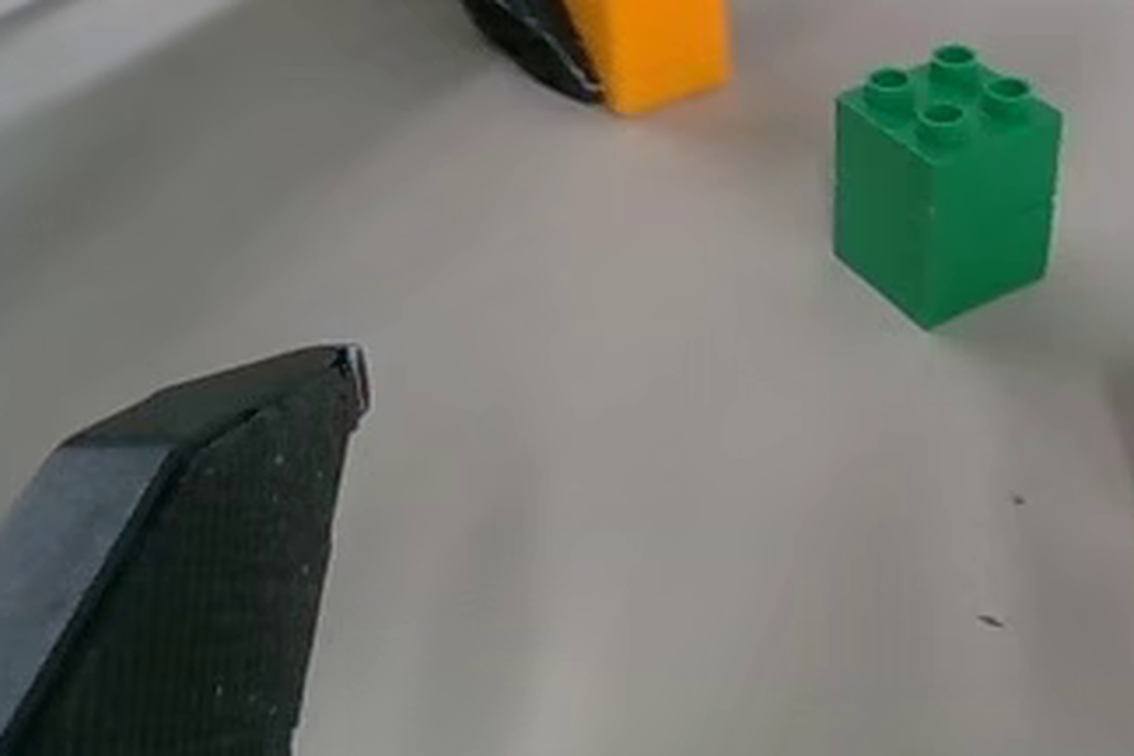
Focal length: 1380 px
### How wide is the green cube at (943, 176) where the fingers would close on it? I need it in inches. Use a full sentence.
Width-wise, the green cube at (943, 176) comes in at 1.7 in.

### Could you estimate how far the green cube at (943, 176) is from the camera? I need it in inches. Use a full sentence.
The distance from the camera to the green cube at (943, 176) is 9.9 in.

